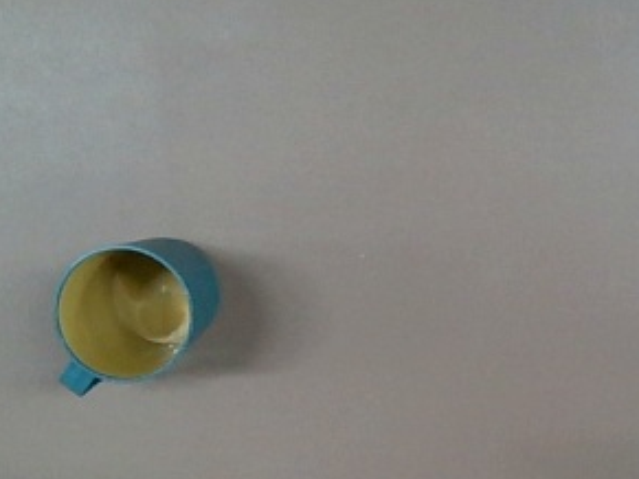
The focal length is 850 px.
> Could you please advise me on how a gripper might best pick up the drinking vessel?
Grip it gently by its rim or across its sides, keeping clear of the handle.
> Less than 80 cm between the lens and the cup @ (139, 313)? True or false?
true
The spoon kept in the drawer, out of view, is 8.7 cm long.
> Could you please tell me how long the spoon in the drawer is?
The spoon in the drawer is 8.7 cm long.
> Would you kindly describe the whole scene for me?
A blue mug with a yellowish interior sits towards the lower left of a plain grey surface. Its handle points to the lower left, and a soft shadow falls to its right. The rest of the surface looks bare.
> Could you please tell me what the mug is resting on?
The mug is on a plain grey surface.
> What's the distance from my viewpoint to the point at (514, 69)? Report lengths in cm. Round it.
57 cm
